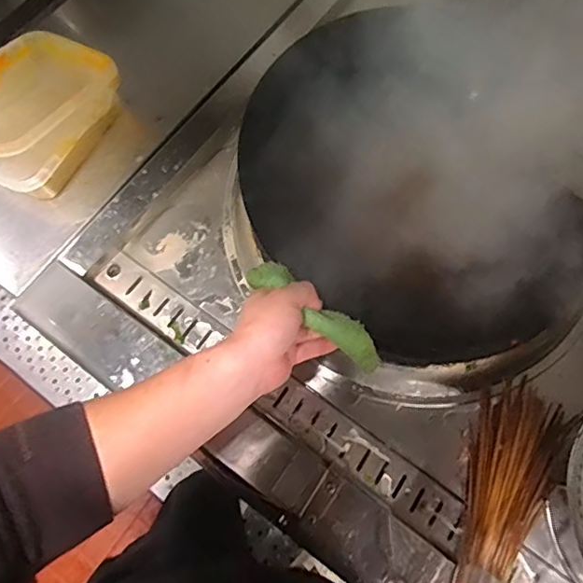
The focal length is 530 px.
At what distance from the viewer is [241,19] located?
3.129 feet

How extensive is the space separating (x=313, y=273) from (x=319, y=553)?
303 millimetres

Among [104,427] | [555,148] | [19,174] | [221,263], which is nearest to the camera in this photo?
[104,427]

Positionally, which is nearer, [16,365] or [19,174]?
[19,174]

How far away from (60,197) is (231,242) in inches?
9.55

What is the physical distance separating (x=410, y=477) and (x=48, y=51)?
0.73 meters

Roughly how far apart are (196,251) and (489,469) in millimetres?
459

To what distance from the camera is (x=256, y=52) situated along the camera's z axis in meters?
0.79

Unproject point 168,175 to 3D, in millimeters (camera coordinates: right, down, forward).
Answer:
(-175, -170, 760)

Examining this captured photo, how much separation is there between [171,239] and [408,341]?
38.0cm

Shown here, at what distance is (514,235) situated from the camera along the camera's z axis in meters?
0.52

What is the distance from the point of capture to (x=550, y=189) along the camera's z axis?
50.0 cm

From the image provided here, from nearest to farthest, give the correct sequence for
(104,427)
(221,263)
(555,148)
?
(104,427) < (555,148) < (221,263)

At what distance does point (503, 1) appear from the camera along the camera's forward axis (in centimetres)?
50.6

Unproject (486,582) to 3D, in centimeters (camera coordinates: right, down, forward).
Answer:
(19.3, 27.8, 55.9)

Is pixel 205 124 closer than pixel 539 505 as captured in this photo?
No

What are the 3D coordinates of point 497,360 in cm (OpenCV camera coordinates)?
(24.8, 7.8, 64.0)

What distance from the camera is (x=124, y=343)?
0.68 meters

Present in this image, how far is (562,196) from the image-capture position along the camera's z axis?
501 mm

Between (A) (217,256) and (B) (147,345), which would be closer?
(B) (147,345)

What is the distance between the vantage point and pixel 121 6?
935mm

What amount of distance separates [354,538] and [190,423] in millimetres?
278

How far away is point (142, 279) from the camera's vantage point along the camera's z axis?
75.1 cm
